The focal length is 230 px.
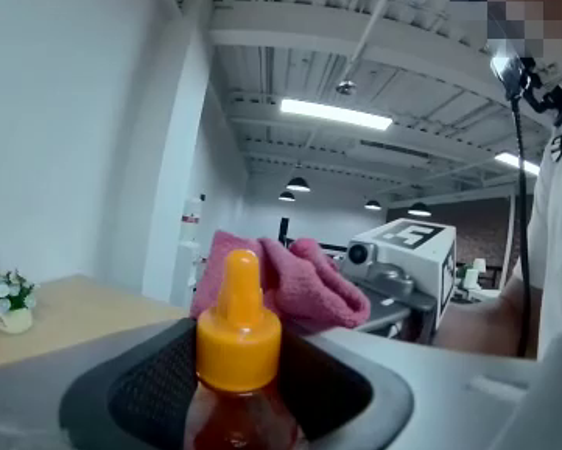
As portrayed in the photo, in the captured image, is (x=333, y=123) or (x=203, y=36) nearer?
(x=203, y=36)

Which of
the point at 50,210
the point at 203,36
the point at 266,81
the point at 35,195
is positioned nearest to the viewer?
the point at 35,195

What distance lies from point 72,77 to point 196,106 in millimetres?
1027

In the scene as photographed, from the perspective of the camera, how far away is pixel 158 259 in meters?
1.395

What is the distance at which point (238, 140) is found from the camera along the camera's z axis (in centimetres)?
426.0

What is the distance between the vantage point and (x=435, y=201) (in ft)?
16.878

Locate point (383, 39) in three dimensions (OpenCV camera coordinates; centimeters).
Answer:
(86.9, -137.6, 149.3)

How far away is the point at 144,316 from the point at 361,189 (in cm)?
471.6

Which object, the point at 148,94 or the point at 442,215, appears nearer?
the point at 148,94

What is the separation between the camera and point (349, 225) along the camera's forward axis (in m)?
4.843

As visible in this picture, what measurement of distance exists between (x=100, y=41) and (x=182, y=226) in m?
1.633

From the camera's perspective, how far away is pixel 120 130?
3.481 ft

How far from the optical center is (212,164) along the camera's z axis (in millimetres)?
3060

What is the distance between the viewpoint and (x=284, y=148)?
437.2cm

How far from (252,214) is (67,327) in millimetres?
4135

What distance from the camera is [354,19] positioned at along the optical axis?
4.843 ft

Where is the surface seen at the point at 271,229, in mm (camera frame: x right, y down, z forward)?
(-179, 96, 4699)

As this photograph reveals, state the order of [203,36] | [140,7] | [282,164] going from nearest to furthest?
[140,7]
[203,36]
[282,164]

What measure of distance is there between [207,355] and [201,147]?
2.816 m

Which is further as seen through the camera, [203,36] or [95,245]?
[203,36]

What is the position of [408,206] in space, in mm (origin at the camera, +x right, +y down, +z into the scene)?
(2761, -354, 4992)

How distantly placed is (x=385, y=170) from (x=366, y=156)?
755 mm

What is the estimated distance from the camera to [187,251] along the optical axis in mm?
2029
